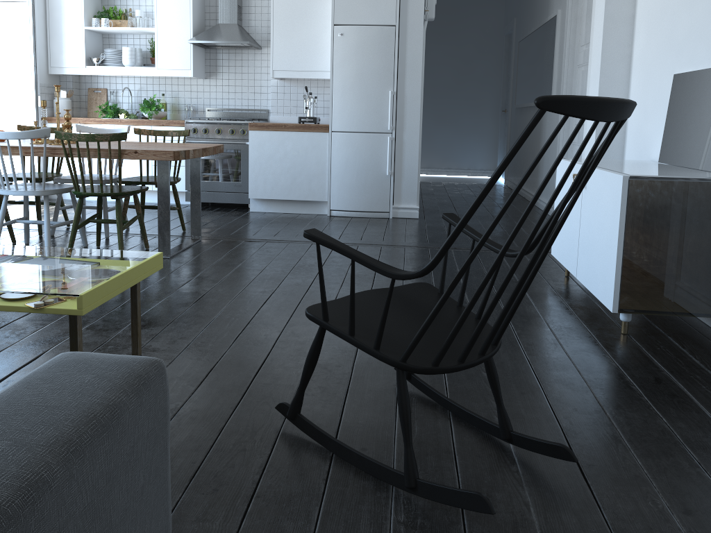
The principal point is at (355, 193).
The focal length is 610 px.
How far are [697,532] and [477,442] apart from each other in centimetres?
58

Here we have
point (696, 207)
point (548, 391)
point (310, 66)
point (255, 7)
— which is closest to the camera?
point (548, 391)

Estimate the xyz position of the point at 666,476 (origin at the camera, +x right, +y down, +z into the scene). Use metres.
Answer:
(0.85, 0.77, 1.66)

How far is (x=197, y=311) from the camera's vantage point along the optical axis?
9.69 ft

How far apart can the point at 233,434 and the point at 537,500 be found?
87 centimetres

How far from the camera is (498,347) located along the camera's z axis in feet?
5.61

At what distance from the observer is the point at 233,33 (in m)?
6.26

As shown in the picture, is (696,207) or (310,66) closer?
(310,66)

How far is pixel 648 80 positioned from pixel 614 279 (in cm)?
175

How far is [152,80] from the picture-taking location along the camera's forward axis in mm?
6788

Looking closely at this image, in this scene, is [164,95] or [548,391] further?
[164,95]

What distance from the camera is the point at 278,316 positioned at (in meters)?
2.90

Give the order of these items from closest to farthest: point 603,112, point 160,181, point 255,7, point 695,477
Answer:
point 603,112 → point 695,477 → point 160,181 → point 255,7

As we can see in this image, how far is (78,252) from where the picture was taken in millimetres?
4357

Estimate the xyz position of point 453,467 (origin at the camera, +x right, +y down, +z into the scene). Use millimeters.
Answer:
(268, 753, 1681)

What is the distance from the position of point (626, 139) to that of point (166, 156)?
3.07 m

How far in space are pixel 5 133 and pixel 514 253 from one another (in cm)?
331

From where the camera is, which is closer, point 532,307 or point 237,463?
point 237,463

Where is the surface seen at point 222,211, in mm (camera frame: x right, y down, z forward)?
(-1316, 175, 6051)

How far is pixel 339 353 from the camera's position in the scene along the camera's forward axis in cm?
247

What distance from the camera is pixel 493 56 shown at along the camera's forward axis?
1033 cm

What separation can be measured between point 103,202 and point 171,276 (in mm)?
1392

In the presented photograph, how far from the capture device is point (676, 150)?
3.30 m
